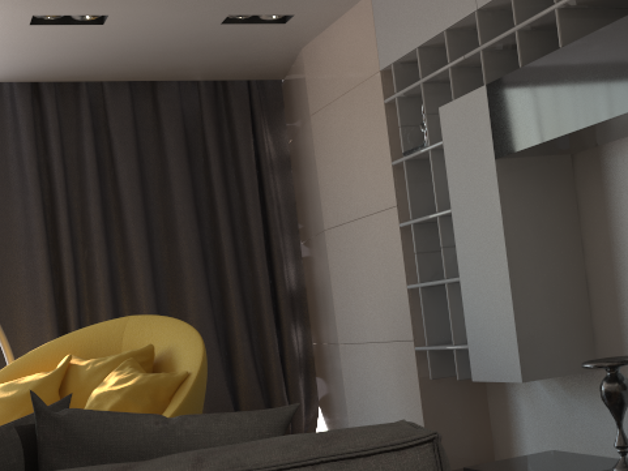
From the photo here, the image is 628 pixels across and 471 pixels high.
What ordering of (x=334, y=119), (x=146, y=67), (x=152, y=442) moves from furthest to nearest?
(x=146, y=67), (x=334, y=119), (x=152, y=442)

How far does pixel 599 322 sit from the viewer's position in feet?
16.0

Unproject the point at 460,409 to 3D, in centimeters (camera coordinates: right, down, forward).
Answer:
(76, 91, 592)

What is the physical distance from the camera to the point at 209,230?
7911 mm

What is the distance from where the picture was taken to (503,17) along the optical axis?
4944 millimetres

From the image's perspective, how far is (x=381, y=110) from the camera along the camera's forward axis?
6.00 metres

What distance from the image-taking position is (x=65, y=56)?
6.78m

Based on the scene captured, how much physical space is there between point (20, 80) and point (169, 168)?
1053mm

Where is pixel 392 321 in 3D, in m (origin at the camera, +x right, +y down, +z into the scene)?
(0.42, 0.46, 6.13)

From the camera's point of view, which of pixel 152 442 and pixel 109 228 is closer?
pixel 152 442

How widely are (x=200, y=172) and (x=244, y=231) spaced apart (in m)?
0.49

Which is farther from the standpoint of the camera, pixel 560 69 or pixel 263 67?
pixel 263 67

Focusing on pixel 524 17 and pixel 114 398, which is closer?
pixel 524 17

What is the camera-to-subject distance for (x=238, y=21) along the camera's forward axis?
21.0ft

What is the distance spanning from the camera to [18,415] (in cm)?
567

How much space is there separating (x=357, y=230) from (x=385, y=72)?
38.2 inches

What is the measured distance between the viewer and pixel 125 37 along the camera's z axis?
6.46 meters

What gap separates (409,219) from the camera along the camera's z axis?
594cm

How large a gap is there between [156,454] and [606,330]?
3.16 meters

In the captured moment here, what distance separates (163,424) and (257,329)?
587 cm

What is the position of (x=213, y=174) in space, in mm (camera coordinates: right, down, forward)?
(-650, -400, 7822)

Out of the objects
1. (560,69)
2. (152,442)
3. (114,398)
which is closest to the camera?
(152,442)

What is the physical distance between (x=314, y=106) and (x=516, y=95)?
8.20ft
